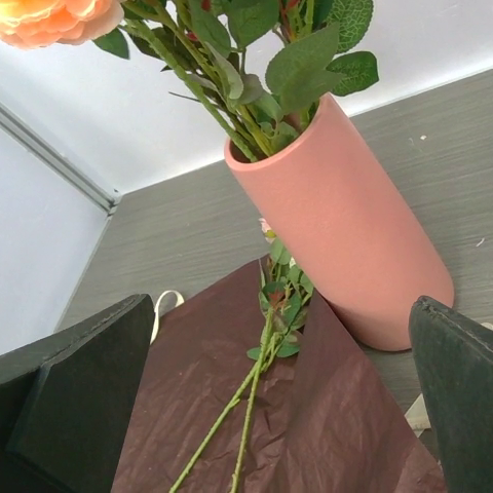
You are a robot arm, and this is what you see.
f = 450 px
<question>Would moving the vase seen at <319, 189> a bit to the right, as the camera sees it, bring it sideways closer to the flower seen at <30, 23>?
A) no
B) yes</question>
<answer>A</answer>
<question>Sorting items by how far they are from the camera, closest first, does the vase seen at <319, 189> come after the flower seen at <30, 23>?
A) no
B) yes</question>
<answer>B</answer>
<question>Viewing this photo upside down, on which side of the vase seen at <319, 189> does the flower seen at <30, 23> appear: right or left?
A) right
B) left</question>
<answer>A</answer>
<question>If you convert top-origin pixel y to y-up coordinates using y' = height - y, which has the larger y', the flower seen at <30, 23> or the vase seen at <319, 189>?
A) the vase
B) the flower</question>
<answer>B</answer>
